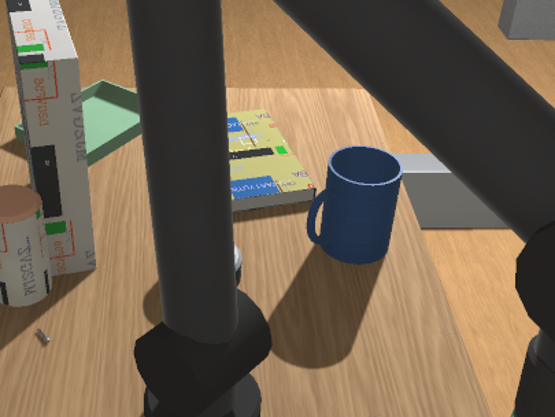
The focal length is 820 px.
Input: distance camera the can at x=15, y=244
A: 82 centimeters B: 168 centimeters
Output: A
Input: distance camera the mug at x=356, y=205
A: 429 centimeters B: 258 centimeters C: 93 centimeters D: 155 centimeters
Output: C
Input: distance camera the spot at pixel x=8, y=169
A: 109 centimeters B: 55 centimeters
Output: A
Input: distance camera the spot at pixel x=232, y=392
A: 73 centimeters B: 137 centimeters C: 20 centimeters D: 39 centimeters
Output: A
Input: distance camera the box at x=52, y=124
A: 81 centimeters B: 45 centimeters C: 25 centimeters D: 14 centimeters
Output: A
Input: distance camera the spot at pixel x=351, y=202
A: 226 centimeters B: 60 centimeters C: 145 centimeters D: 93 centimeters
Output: D
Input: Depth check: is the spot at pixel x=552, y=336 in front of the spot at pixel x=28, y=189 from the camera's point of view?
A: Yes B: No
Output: A
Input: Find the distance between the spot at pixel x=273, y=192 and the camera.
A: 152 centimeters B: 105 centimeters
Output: B
